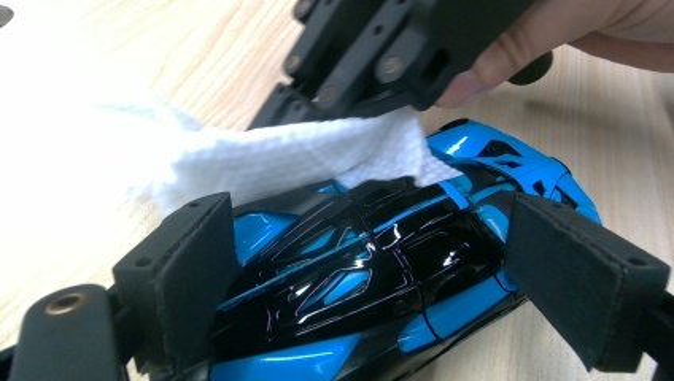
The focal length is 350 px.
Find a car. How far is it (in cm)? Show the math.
Pixel: (372, 281)
Edge pixels: (360, 184), (429, 360)
Size in the image = √((429 − 360)² + (360 − 184)²) = 189 px
Actual size ≈ 5.3 cm
Depth = focal length × actual size / size in the image = 350 × 5.3 / 189 = 9.8 cm
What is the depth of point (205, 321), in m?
0.071
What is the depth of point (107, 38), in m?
0.216
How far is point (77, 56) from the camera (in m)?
0.205
